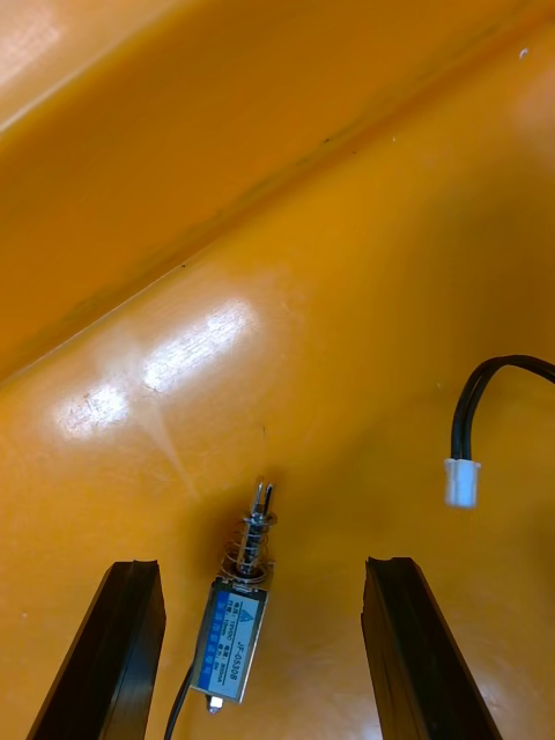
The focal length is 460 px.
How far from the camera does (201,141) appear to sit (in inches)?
3.12

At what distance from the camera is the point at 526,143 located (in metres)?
0.108

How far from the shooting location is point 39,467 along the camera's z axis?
0.126 meters

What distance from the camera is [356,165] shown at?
11.3 centimetres

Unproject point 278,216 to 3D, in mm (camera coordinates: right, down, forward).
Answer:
(3, -36, 116)

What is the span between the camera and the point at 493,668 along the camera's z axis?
0.116 m

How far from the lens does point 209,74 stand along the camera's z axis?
0.066m

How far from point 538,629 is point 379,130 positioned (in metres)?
0.131

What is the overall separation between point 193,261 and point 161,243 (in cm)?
1.5

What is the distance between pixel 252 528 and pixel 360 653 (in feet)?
0.153

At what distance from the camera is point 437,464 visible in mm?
115

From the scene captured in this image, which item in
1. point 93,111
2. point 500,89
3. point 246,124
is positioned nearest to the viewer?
point 93,111

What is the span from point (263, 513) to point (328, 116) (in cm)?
9.3

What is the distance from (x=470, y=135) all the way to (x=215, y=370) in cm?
8.6

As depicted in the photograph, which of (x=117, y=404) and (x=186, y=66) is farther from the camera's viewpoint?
(x=117, y=404)

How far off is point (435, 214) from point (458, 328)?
0.029 metres

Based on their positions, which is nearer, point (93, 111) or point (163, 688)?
point (93, 111)

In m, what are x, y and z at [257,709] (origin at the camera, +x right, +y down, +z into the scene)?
(-0.003, 0.097, 0.124)

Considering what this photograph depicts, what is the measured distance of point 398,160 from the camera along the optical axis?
11.2cm

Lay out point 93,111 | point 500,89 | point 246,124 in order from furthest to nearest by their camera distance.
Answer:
point 500,89, point 246,124, point 93,111

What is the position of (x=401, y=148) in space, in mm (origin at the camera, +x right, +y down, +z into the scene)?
(33, -52, 112)

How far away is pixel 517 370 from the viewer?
0.366ft

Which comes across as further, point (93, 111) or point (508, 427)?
point (508, 427)
